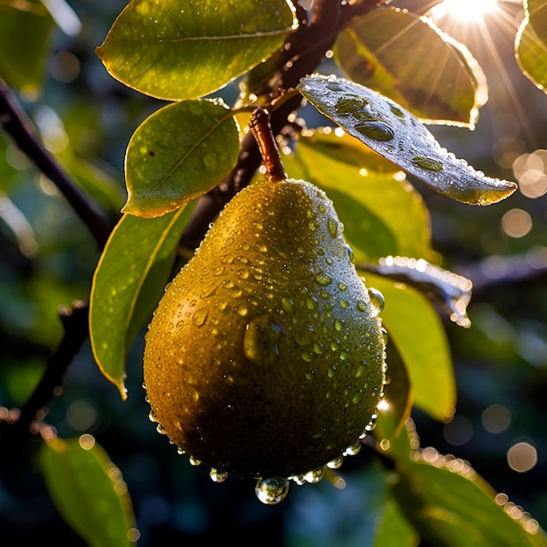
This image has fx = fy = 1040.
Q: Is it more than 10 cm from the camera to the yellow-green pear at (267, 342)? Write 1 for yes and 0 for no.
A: 1
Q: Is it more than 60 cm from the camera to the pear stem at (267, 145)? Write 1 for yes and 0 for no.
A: 0
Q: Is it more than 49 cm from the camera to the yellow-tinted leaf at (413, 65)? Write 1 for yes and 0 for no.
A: 0
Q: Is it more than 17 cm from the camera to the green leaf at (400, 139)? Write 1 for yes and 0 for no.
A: 1
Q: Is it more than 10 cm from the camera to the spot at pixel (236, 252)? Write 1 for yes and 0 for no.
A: 1
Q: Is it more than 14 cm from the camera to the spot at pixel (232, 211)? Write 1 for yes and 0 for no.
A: 1
